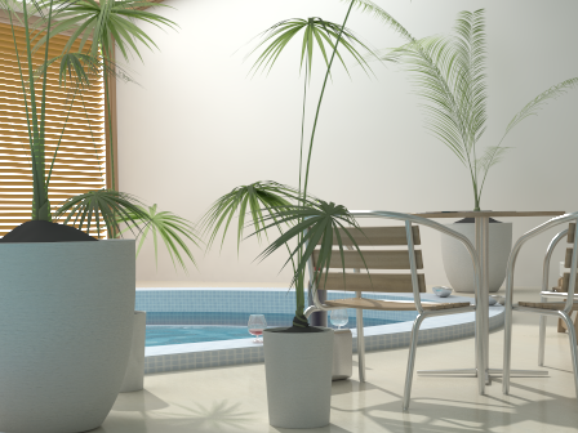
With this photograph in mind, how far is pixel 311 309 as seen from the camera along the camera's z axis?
4.63 m

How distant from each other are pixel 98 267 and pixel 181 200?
9.90 m

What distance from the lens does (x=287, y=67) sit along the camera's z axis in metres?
12.8

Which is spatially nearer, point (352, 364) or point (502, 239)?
point (352, 364)

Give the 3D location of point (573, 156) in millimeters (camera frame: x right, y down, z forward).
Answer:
(2744, -568, 11354)

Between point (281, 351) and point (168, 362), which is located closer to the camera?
point (281, 351)

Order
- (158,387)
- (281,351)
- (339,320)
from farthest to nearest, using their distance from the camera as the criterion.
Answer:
1. (339,320)
2. (158,387)
3. (281,351)

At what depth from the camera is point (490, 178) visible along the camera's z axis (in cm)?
1174

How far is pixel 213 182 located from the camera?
13.3 metres

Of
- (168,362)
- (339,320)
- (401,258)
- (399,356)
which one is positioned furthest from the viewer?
(339,320)

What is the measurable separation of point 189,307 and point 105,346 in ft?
22.3

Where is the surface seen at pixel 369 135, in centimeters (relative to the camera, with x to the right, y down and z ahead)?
(85, -85, 1238)

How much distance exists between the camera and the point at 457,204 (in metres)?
11.9

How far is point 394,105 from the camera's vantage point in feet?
40.2

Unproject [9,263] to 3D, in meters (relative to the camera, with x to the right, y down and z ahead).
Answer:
(-0.88, 0.15, 3.55)

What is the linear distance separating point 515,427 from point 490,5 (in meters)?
8.49

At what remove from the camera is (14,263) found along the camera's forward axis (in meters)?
3.55

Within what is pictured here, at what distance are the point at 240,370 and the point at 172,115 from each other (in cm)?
855

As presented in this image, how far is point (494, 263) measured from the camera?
1058 cm

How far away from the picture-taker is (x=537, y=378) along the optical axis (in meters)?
4.99

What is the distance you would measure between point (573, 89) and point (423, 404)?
25.0ft

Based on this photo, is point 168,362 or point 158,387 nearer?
point 158,387

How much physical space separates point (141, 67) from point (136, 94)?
33 cm
